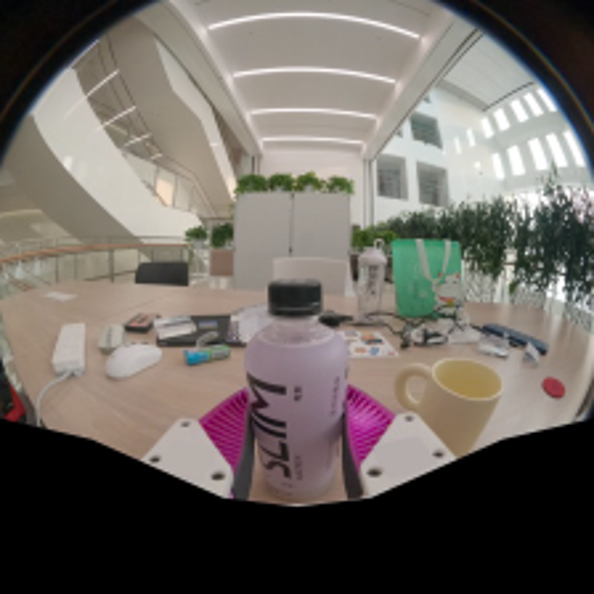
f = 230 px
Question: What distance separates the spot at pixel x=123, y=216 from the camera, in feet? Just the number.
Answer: 8.8

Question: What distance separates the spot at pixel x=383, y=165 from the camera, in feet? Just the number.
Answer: 21.3

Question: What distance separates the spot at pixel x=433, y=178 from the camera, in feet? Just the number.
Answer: 18.3

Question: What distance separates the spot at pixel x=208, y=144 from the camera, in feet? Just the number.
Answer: 14.9

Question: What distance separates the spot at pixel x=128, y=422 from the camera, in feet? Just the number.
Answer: 0.6

